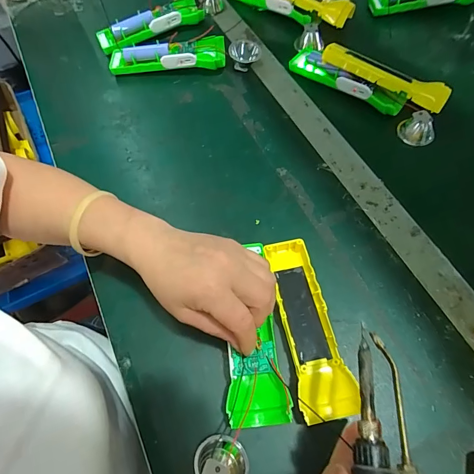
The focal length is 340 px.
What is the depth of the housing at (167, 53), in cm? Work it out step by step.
Edge pixels: (110, 59), (225, 52)
Physical size ≈ 16.7 cm
Apparent size = sqrt((225 - 110)^2 + (59 - 52)^2) = 115 px
Depth = focal length * physical size / apparent size = 340 * 16.7 / 115 = 49.4 cm
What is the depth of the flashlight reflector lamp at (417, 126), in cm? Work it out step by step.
Edge pixels: (396, 129), (434, 129)
Physical size ≈ 4.8 cm
Apparent size = 434 - 396 = 38 px
Depth = focal length * physical size / apparent size = 340 * 4.8 / 38 = 42.9 cm
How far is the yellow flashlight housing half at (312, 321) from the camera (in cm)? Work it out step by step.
Edge pixels: (292, 239), (333, 419)
Physical size ≈ 17.4 cm
Apparent size = sqrt((333 - 292)^2 + (419 - 239)^2) = 185 px
Depth = focal length * physical size / apparent size = 340 * 17.4 / 185 = 32.0 cm
